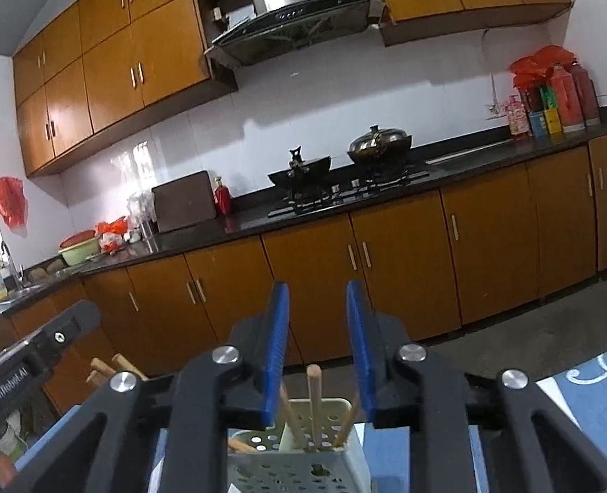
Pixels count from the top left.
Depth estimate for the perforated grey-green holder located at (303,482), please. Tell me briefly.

0.25 m, roughly.

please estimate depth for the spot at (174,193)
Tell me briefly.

Approximately 1.94 m.

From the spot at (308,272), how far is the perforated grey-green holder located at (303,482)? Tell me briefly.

About 1.16 m, straight-line.

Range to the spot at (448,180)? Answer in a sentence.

That's 1.22 m.

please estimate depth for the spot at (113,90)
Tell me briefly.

1.50 m or so.

